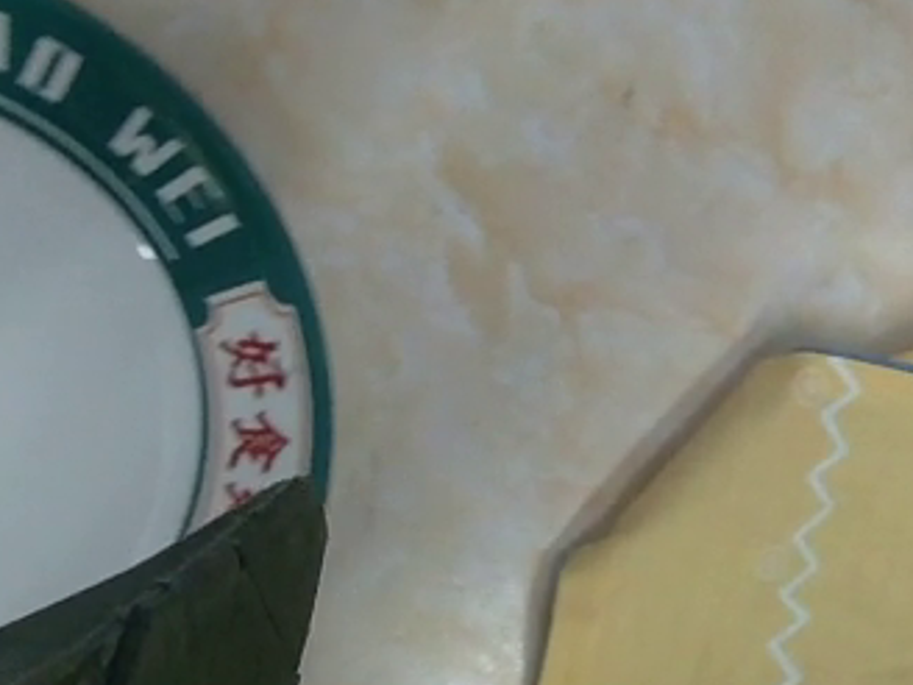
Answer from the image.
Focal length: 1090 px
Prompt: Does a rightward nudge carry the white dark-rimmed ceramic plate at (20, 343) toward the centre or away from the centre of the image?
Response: toward the centre

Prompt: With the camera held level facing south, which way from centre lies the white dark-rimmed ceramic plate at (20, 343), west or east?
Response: east

